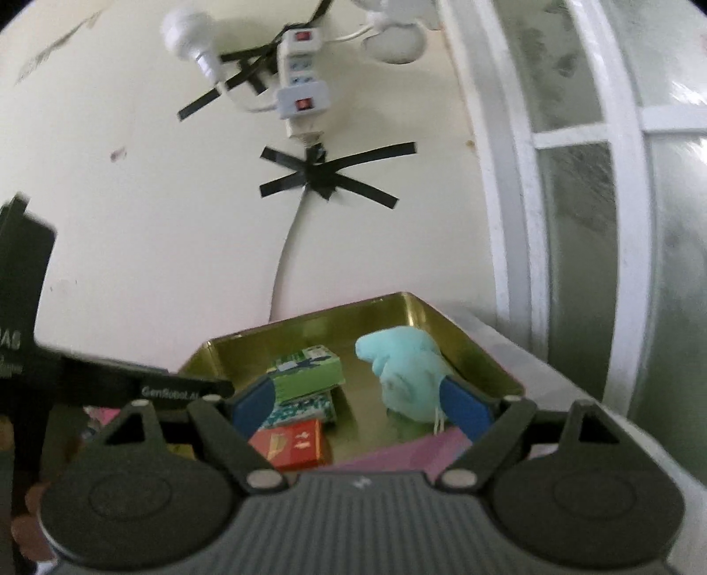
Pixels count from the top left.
> If the green box at (313, 370) had to go to where the plush toy at (411, 368) is, what would the move be in the camera's left/right, up/down and forward/back directions?
1: 8.9 cm right; 1.3 cm up; 5.7 cm back 2: 8.9 cm left; 1.3 cm up; 5.7 cm back
1
> Based on the image, is the plush toy less than 10 cm across?
1: Yes 2: No
1
